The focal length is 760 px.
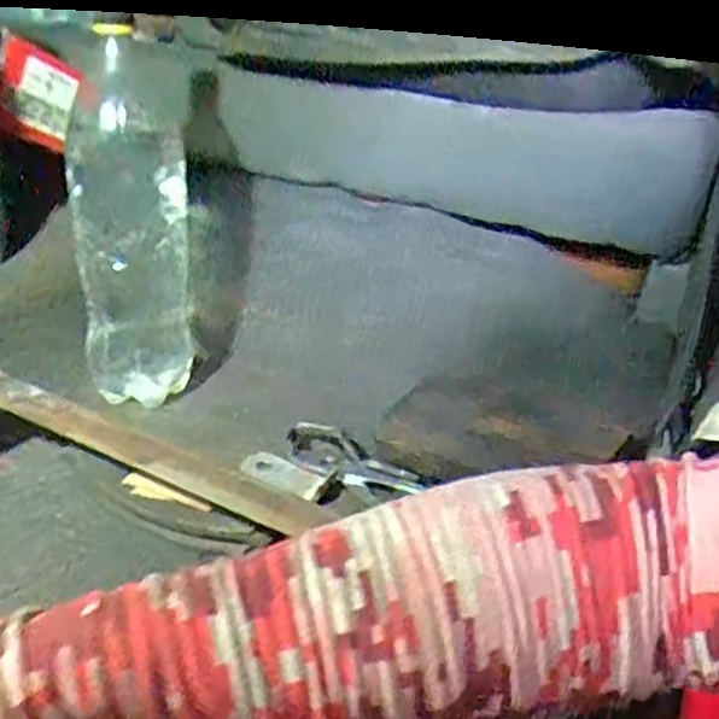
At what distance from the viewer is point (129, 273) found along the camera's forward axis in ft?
2.22

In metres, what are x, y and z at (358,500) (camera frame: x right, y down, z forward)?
(0.000, 0.114, 0.615)

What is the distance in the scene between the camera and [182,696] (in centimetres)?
22.2

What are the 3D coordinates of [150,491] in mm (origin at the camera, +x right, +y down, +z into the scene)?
(-151, 96, 550)

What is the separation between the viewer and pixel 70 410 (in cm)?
58.0

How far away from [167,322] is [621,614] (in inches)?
22.06

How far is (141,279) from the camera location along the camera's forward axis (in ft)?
2.25

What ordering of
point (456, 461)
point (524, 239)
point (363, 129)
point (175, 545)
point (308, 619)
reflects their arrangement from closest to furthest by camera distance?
point (308, 619), point (175, 545), point (456, 461), point (524, 239), point (363, 129)

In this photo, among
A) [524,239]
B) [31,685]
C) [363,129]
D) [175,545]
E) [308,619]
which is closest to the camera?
[31,685]

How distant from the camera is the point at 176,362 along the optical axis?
29.17 inches

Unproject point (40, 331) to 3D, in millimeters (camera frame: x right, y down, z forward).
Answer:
(-313, -28, 747)

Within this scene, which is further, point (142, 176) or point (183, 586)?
point (142, 176)

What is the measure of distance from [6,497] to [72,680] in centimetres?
39.8

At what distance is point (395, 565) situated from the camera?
0.24m

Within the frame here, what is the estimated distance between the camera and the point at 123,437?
55.9cm

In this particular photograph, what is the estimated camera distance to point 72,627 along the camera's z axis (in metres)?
0.22

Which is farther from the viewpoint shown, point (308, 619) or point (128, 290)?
point (128, 290)

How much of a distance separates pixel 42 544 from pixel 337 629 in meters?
0.36

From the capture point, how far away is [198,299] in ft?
2.77

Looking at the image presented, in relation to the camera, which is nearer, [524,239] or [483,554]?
[483,554]

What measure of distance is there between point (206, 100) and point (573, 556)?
68.5 centimetres

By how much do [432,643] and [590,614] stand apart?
1.98 inches

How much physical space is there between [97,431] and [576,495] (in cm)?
40.9
